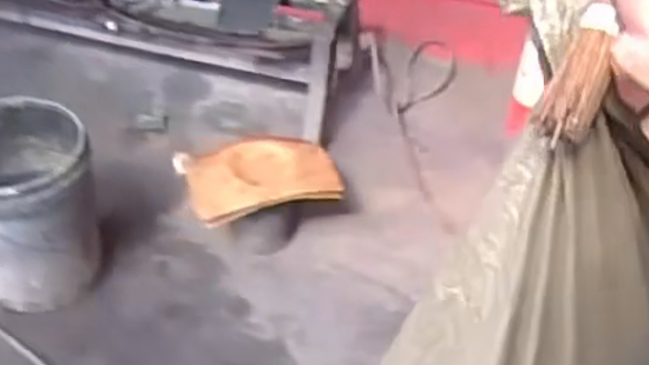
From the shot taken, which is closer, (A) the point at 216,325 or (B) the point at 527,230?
(B) the point at 527,230

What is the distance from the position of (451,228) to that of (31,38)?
4.230 ft

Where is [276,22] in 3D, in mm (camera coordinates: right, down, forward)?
(-118, -372, 1978)

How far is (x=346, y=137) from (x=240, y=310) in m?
0.578

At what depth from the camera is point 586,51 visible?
0.637 meters

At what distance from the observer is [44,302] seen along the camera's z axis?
5.397 feet

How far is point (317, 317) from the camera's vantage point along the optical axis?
171.9 cm

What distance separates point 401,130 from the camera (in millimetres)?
2120

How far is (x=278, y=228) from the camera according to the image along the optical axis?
184.6 centimetres

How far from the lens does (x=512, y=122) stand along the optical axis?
2.083 meters

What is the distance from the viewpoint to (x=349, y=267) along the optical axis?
5.987ft

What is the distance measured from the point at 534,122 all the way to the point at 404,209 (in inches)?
51.77

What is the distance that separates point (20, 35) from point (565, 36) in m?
1.989

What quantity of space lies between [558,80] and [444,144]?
4.954 ft

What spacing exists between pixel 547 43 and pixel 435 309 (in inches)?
11.17

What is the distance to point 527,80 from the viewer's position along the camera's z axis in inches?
81.78

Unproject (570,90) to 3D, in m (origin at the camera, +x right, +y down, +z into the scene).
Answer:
(0.177, -0.065, 0.617)

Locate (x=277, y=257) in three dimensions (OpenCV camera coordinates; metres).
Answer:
(-0.108, 0.172, 1.839)

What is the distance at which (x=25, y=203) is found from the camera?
1.488 meters
